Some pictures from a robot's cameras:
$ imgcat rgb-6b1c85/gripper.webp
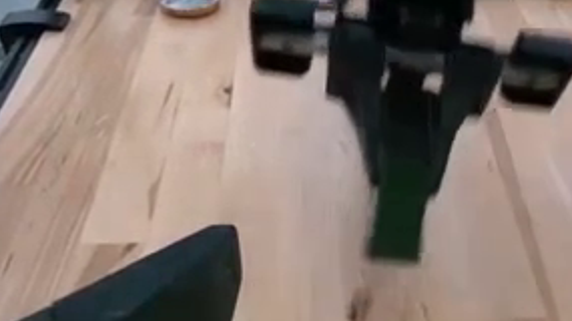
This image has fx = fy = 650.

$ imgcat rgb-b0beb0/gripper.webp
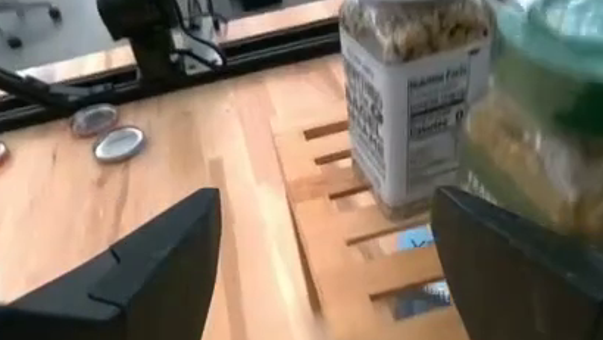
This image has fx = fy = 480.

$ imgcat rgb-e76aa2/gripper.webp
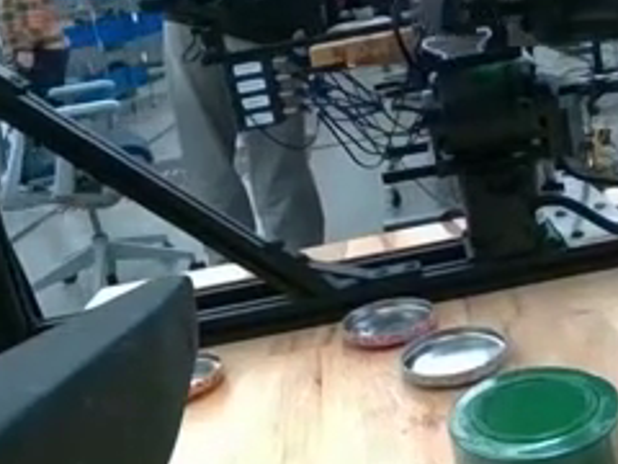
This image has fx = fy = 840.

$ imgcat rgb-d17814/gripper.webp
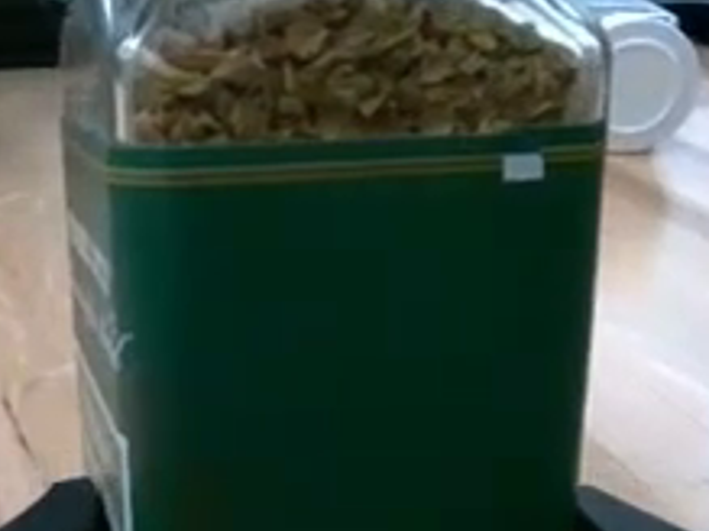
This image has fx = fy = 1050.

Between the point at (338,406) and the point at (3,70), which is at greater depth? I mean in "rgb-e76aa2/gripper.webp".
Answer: the point at (3,70)
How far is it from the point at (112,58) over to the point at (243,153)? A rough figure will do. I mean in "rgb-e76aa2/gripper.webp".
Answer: 263 centimetres
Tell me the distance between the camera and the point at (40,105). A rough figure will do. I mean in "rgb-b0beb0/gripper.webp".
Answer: 61 centimetres
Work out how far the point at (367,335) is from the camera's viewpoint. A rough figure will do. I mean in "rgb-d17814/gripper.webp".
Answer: 8 centimetres
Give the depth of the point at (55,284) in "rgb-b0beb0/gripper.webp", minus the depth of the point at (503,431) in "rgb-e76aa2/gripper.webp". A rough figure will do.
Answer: -14 centimetres
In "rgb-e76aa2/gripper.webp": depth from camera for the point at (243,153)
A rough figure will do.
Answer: 218 centimetres
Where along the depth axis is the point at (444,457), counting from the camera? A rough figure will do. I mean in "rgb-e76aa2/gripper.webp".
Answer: 39 centimetres
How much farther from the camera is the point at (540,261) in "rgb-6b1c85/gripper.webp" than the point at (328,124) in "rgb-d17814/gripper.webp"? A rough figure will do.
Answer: 36 centimetres
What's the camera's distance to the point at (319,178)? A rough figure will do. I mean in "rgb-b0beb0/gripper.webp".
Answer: 23 centimetres
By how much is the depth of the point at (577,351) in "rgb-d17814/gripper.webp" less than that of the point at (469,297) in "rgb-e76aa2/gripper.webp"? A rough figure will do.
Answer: 47 centimetres
